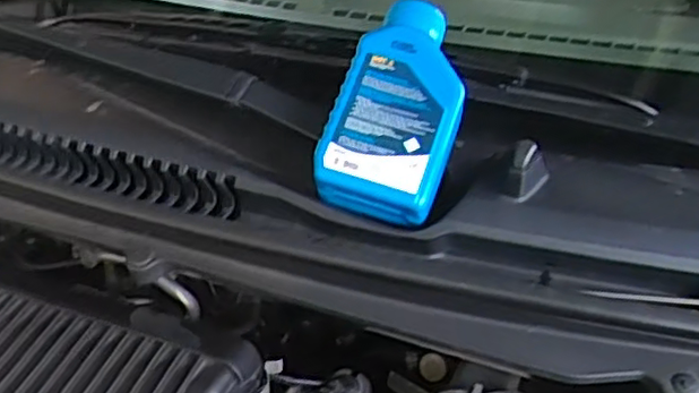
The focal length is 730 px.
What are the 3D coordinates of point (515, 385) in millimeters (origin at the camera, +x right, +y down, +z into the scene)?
(142, 162, 632)

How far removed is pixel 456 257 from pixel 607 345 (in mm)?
99

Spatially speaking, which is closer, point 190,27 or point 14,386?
point 14,386

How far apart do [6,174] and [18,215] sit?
3.2cm

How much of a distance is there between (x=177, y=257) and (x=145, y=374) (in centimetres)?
8.2

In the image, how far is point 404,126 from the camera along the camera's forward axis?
1.459ft

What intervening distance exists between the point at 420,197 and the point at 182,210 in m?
0.17

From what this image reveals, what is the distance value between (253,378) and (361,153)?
0.18 m

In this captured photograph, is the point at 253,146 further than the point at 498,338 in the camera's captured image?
Yes

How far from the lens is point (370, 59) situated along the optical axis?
461 mm

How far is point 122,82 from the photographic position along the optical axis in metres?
0.60

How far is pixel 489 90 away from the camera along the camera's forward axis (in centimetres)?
52.5

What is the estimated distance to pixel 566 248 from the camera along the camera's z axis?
429 millimetres

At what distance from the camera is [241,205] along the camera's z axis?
19.56 inches

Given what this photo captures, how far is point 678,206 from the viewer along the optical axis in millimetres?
441

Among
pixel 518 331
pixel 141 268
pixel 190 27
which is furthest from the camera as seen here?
pixel 190 27

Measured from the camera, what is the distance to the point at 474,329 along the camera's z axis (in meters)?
0.44

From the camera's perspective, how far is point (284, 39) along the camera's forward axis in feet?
1.82

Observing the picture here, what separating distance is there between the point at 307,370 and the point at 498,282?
482mm

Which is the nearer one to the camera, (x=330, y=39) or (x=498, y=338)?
(x=498, y=338)

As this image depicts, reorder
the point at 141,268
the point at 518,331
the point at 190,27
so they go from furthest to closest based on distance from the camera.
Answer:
the point at 190,27
the point at 141,268
the point at 518,331

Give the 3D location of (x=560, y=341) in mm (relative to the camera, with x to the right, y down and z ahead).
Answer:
(121, 83, 423)

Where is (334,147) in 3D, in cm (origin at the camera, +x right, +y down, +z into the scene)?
(-0.9, -2.9, 44.0)
